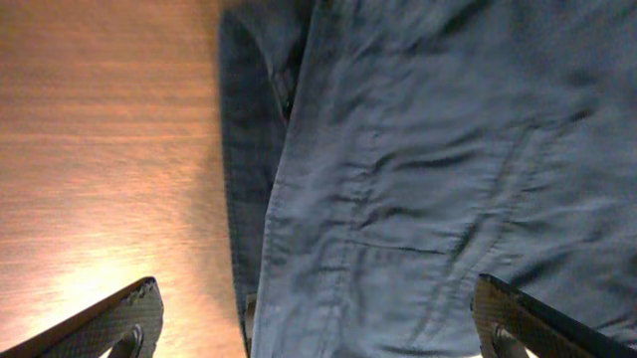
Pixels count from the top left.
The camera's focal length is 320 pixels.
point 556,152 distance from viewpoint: 178 mm.
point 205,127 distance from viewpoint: 145 mm.
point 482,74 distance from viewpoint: 157 mm.
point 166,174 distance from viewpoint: 150 mm.
